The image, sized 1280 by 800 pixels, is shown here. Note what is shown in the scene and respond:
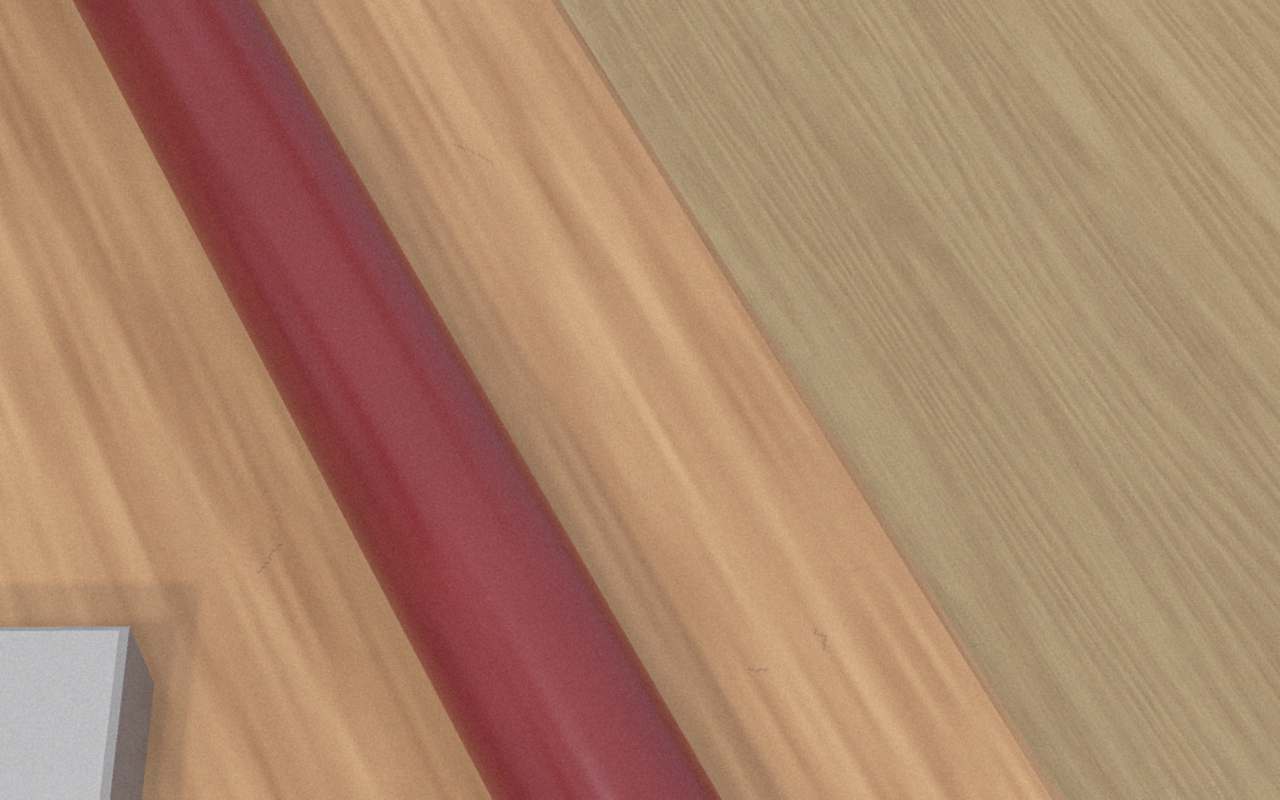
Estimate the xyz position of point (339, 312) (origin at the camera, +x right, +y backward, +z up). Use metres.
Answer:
(-0.040, -0.282, 0.012)

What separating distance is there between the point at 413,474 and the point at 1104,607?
0.975 metres

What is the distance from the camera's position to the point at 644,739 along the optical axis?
254 millimetres

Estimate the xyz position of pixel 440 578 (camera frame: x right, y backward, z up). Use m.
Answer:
(-0.025, -0.265, -0.022)

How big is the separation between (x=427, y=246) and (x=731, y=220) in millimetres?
1014

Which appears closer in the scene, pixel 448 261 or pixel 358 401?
pixel 358 401

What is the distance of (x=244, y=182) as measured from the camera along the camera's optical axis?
0.964 ft

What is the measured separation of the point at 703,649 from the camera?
0.940ft

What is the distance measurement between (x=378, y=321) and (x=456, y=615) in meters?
0.043

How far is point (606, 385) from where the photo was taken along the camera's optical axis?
0.307 m

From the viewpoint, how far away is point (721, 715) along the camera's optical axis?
28.2 cm

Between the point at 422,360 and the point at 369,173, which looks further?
the point at 369,173

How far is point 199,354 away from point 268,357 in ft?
0.076

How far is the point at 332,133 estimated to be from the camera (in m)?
0.305

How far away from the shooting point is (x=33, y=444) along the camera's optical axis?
30.0 cm

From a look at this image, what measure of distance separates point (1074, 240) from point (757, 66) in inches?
9.32

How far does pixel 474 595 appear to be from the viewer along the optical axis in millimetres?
262

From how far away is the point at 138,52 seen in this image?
30.8cm

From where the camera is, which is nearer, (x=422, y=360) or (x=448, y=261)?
(x=422, y=360)

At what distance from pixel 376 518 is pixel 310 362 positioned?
0.024 metres

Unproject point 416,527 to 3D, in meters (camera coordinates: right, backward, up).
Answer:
(-0.028, -0.268, -0.016)
